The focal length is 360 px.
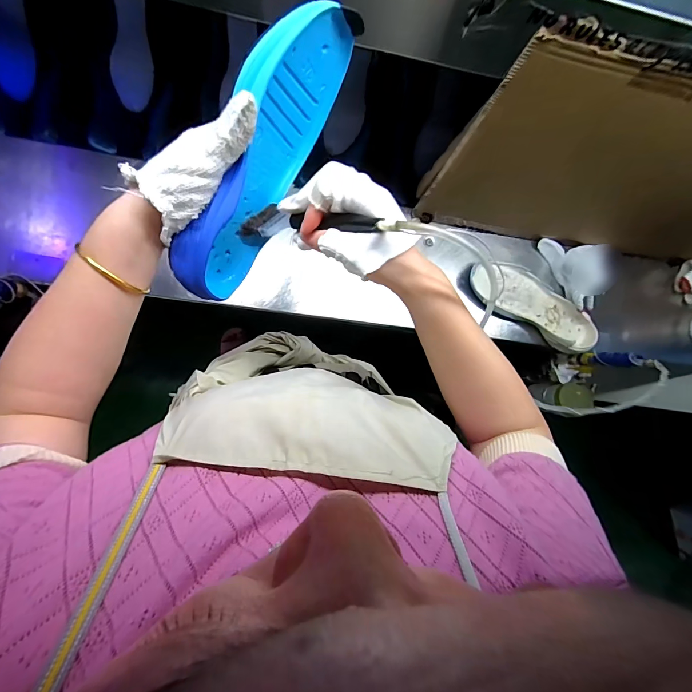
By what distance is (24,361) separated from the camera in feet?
0.908

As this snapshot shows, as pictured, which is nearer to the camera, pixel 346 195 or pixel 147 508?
pixel 147 508

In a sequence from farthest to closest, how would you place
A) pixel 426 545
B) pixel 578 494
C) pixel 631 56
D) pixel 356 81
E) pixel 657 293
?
pixel 657 293
pixel 356 81
pixel 631 56
pixel 578 494
pixel 426 545

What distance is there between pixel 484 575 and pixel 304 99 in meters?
0.386

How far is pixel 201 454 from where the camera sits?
239 mm

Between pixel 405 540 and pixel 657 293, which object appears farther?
pixel 657 293

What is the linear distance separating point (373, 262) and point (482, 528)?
0.201 meters

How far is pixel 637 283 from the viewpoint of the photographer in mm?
845

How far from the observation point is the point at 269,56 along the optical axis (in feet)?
0.850

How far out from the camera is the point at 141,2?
2.061ft

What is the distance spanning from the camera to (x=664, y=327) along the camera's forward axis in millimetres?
844

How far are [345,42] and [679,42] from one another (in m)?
0.296

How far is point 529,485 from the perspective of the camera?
0.274 meters

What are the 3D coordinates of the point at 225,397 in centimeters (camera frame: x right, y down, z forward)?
(-9.6, 4.1, 28.4)

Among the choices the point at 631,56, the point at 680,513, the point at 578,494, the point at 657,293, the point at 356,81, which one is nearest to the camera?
the point at 578,494

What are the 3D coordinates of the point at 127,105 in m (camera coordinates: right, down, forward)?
(-0.414, -0.455, 0.673)

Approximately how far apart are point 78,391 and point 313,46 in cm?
34.2

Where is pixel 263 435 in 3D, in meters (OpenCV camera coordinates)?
(-0.059, 0.064, 0.253)

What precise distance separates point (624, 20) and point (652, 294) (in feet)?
2.413

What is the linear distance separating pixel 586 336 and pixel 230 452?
2.439ft

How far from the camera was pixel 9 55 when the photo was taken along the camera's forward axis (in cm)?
64.2

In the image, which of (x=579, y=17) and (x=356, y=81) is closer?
(x=579, y=17)

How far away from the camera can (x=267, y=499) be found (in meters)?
0.222
